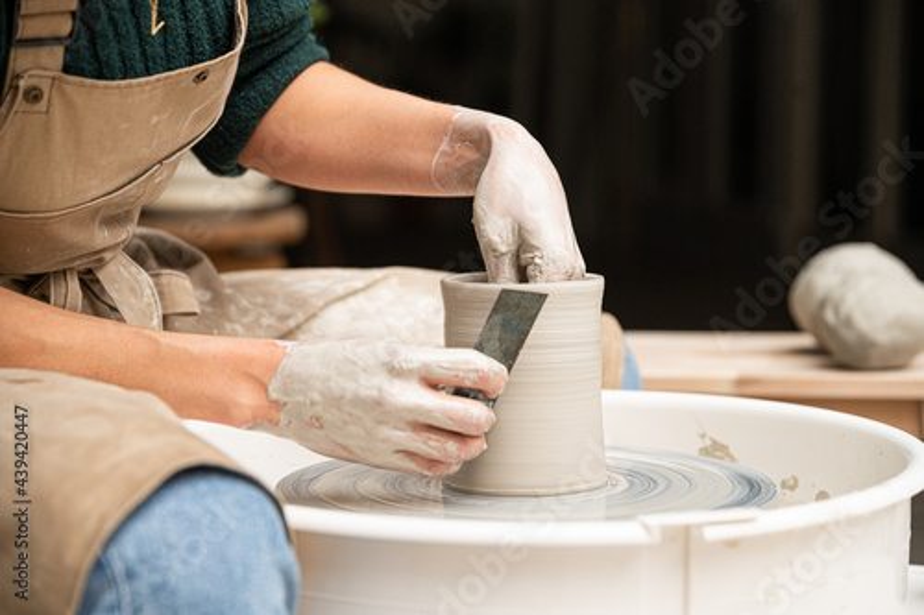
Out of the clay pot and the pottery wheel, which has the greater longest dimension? The pottery wheel.
